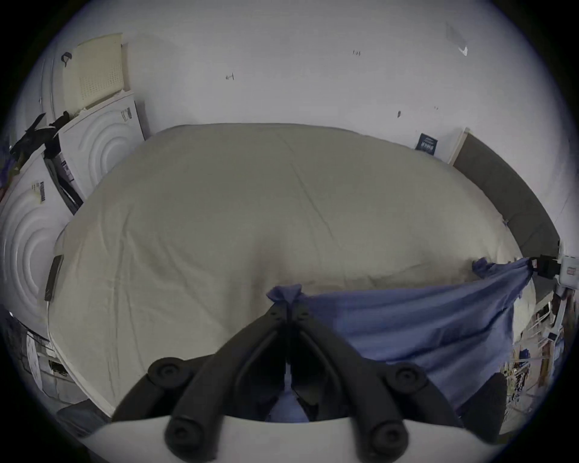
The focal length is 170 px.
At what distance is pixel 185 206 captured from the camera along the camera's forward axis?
1.061ft

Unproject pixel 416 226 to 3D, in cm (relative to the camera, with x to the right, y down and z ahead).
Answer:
(31.0, -1.4, 34.4)

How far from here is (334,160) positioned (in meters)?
0.509

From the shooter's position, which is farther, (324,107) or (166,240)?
(324,107)

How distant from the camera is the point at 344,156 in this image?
0.542 m

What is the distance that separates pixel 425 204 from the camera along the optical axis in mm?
411

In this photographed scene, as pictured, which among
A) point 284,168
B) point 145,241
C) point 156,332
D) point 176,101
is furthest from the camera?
point 176,101

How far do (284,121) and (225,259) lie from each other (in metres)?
0.875

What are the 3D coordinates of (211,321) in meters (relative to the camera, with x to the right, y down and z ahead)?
(-0.106, 0.121, 0.197)

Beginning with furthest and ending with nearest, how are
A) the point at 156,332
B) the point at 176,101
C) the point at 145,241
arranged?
1. the point at 176,101
2. the point at 145,241
3. the point at 156,332

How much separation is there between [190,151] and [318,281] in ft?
1.979

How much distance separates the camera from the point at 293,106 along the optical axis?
2.497 ft

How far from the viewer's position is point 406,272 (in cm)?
26.3

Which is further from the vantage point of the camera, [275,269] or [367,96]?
[367,96]

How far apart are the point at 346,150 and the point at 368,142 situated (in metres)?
0.249

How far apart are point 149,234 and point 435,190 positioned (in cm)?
88.8

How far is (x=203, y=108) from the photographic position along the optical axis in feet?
2.405

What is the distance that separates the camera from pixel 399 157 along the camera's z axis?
2.123ft

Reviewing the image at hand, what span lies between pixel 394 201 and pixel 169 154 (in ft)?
2.543

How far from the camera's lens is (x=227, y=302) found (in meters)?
0.215

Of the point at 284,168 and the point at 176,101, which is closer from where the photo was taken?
the point at 284,168

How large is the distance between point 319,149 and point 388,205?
1.056 ft

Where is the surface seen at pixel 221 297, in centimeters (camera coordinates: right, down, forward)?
(-9.7, 9.2, 21.9)
